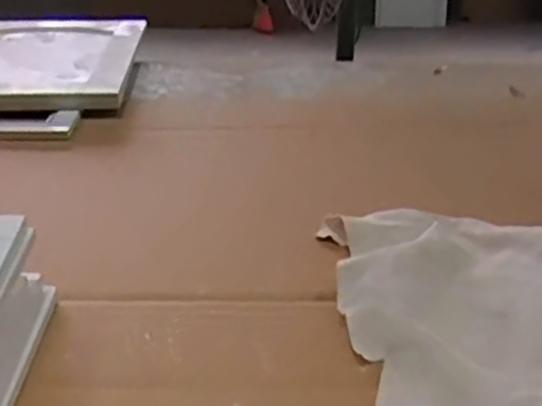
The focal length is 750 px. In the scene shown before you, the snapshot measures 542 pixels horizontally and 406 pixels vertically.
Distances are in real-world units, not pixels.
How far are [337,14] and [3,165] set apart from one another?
0.690 m

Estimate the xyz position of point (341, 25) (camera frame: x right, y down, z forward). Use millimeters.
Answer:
(126, -319, 1365)

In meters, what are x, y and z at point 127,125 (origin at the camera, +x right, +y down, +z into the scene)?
(-0.191, -0.103, 1.001)

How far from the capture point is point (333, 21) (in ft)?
4.490

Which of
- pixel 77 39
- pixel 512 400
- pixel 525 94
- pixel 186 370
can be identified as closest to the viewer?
pixel 512 400

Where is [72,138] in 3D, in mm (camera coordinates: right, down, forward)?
(-256, -83, 963)

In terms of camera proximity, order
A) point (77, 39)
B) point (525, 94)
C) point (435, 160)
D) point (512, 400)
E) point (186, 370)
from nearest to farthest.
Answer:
1. point (512, 400)
2. point (186, 370)
3. point (435, 160)
4. point (525, 94)
5. point (77, 39)

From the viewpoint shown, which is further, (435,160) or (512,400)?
(435,160)

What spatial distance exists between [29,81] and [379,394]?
28.43 inches

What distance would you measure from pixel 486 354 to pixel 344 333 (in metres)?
0.109

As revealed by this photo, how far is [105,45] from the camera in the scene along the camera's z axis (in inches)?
48.09

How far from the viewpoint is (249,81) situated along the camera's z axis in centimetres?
124.5

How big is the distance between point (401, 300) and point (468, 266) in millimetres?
97

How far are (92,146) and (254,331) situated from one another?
16.84 inches

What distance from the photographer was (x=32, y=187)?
882mm

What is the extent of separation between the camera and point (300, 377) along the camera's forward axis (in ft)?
1.862

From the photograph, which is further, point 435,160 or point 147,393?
point 435,160

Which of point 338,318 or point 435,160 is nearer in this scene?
point 338,318

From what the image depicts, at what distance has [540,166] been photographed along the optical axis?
787 mm

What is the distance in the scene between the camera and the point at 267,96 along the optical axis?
1180 millimetres

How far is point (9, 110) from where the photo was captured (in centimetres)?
99.7

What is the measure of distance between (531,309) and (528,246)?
2.82 inches

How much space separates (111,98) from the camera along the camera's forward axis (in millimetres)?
1013
